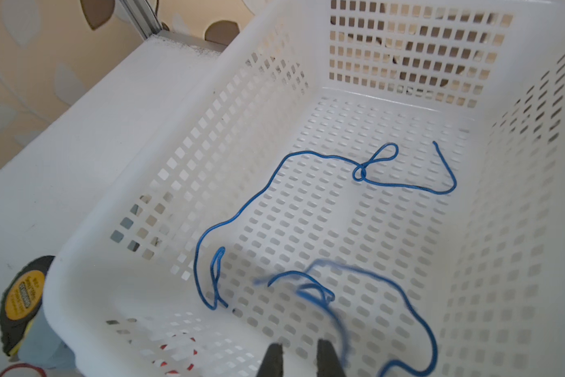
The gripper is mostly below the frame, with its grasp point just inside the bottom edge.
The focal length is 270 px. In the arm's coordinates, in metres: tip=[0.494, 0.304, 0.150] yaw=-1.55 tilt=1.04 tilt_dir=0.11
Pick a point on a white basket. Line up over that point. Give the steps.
White basket: pixel (367, 62)
Spot straight below the gripper: (323, 372)
Offset right in the picture ≈ 0.067 m
Offset up in the picture ≈ 0.279 m
Picture right, in the arm's axes = (cos(yaw), sin(yaw)) = (cos(-1.55), sin(-1.55)) = (0.021, -1.000)
Picture up, in the arm's axes = (-sin(yaw), cos(yaw)) = (1.000, 0.021)
Move = offset right × picture right + offset up × picture up = 0.067 × (0.021, -1.000) + 0.279 × (1.000, 0.021) = (0.280, -0.061) m
Target = tip + move = (0.494, 0.304) + (0.280, -0.061) = (0.774, 0.243) m
Length of the move = √(0.280² + (-0.061)²) = 0.287 m
Lined up already (within 0.02 m)? 0.287 ≥ 0.02, so no
